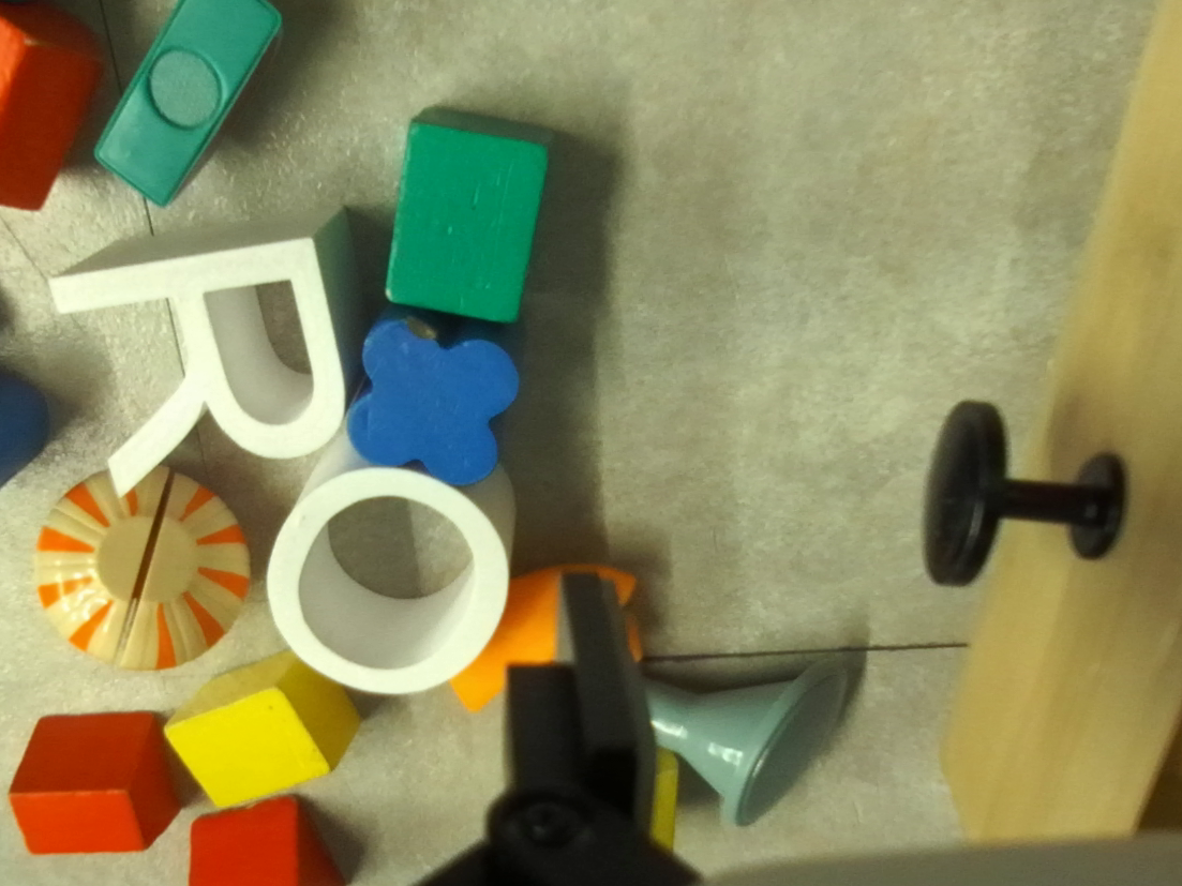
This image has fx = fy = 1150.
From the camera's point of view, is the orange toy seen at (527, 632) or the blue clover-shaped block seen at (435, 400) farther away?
The orange toy

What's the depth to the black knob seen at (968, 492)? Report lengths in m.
0.183 m

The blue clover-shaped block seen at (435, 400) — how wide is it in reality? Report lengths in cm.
3.0 cm

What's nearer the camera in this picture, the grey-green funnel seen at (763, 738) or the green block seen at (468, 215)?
The green block

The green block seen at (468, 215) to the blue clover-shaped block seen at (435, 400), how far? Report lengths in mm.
42 mm

